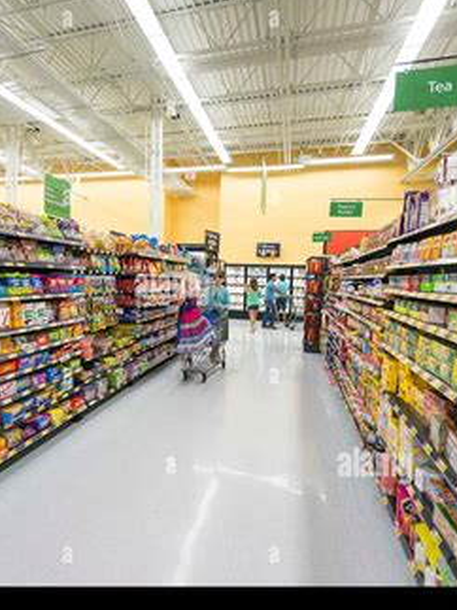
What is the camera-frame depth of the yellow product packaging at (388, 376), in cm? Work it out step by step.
Edge pixels: (390, 357), (388, 392)
True span parallel to the image plane ≈ 30.5 cm
Span in pixels = √((390 - 388)² + (392 - 357)²) = 35 px
Focal length ≈ 390 px
Depth = focal length · true span / span in pixels = 390 · 30.5 / 35 = 339.9 cm
